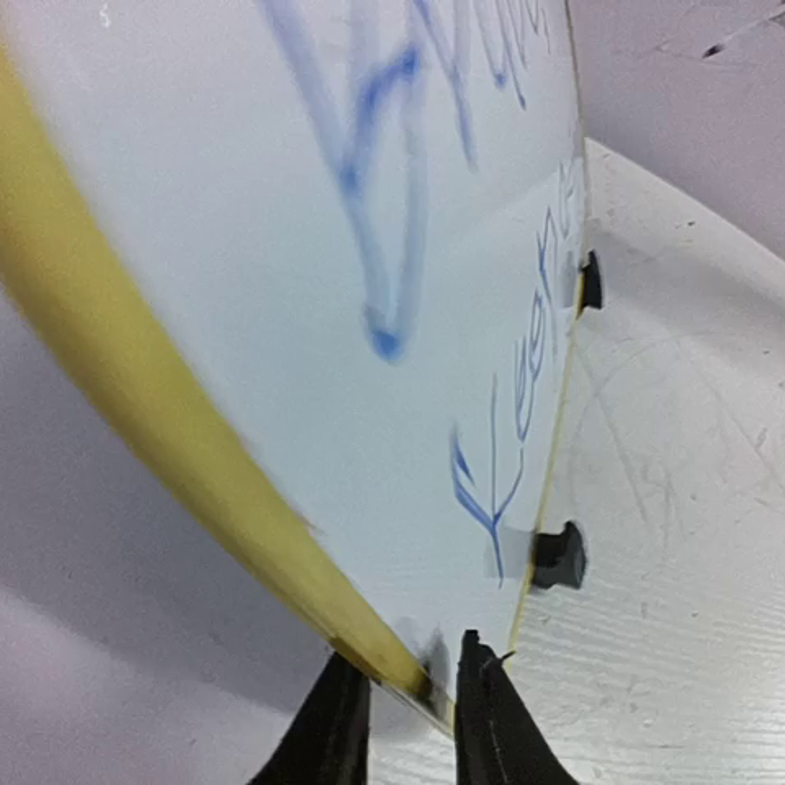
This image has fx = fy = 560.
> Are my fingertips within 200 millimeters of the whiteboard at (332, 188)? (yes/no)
yes
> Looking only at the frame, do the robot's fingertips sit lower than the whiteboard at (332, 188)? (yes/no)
yes
